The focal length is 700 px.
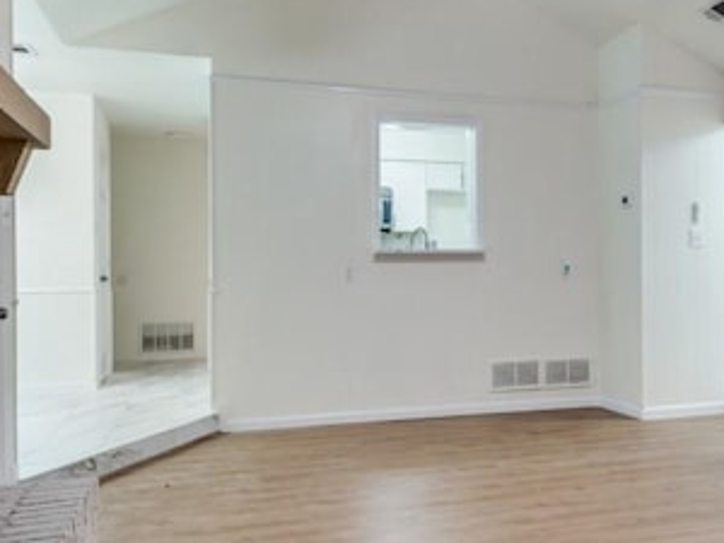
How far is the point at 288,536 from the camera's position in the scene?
116 inches

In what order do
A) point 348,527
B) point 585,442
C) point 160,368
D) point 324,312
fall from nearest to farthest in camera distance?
point 348,527
point 585,442
point 324,312
point 160,368

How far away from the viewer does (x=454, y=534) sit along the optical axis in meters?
2.88

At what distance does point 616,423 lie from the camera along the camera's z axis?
4856 millimetres

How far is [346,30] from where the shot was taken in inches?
205

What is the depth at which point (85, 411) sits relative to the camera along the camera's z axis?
5.10 metres

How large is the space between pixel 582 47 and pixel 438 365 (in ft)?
9.31

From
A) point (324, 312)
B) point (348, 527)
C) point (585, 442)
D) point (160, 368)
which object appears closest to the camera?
point (348, 527)

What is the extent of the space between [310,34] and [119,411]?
295cm

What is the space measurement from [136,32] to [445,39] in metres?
2.17

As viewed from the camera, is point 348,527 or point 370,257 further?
point 370,257

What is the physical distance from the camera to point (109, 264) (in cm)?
716

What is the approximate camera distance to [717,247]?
5.17m

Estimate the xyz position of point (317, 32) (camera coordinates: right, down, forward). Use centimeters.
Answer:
(-28, -170, 516)

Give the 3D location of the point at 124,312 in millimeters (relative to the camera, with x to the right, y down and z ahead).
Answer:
(-2413, 440, 7663)

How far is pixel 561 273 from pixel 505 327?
633 millimetres

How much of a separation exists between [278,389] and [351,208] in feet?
4.56

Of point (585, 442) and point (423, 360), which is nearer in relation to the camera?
point (585, 442)

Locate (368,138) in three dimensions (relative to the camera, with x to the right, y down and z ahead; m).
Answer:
(0.08, -0.96, 5.21)

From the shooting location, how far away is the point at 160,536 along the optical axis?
9.86 ft

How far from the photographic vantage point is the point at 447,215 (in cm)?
725

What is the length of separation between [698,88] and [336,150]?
2.78 m

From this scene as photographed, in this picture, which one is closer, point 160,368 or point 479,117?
point 479,117
